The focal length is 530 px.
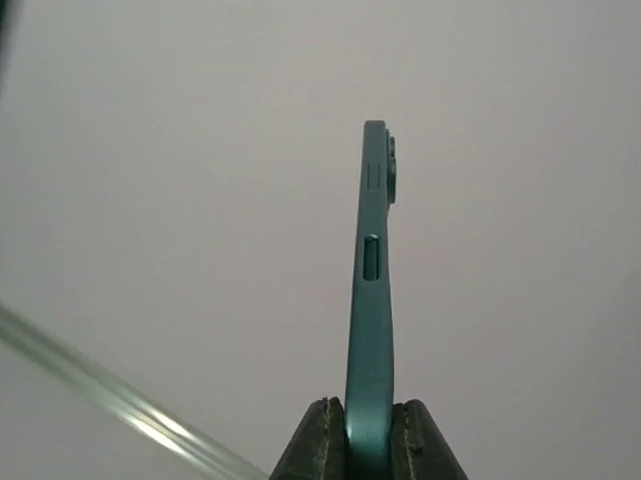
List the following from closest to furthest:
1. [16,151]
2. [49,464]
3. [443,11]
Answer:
[443,11] → [49,464] → [16,151]

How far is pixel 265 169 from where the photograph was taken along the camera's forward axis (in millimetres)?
568

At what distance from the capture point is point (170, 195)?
2.018 ft

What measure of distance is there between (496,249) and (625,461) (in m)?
0.250

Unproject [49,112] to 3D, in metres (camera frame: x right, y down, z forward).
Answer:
(-0.322, -0.152, 0.647)

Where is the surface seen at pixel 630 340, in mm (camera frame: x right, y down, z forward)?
(292, 95, 473)

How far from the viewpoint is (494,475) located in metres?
0.550

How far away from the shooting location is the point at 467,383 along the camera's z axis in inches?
21.05

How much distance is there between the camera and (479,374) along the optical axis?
528 mm

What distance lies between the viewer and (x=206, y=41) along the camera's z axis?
55.8 centimetres

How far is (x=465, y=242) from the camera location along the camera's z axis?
503 mm

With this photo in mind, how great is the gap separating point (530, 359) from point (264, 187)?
326 mm

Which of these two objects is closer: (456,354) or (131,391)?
(456,354)

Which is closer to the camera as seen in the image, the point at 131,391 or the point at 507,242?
the point at 507,242

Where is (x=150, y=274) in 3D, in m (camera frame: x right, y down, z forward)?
(-0.204, 0.041, 0.650)

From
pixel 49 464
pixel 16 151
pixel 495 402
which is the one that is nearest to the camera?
pixel 495 402

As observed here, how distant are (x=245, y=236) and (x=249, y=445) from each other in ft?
0.878

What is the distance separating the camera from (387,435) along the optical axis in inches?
3.16

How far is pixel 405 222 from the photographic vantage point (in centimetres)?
51.9

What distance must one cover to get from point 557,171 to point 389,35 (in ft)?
0.656

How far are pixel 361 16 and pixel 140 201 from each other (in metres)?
0.329

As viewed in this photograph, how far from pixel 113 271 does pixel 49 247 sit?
9.8 centimetres

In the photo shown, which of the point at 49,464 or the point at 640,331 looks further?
the point at 49,464
